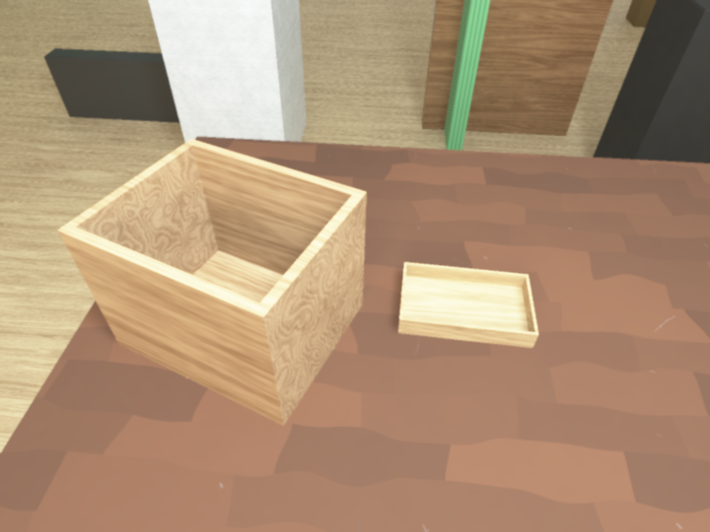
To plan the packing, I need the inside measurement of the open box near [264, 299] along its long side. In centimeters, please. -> 17.3
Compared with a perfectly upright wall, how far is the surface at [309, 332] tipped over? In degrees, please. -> 0
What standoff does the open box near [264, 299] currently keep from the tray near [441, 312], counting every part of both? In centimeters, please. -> 4.0
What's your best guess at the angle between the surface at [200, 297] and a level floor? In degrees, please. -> 90
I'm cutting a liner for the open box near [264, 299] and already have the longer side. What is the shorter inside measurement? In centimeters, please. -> 13.8
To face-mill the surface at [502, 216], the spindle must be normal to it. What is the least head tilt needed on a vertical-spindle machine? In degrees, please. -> 0
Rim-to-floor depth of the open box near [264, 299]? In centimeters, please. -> 13.8
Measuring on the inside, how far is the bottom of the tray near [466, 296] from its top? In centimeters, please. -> 1.8
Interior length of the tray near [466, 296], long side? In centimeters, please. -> 12.9
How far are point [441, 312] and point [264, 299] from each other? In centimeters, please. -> 23.9
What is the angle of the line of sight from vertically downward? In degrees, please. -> 46
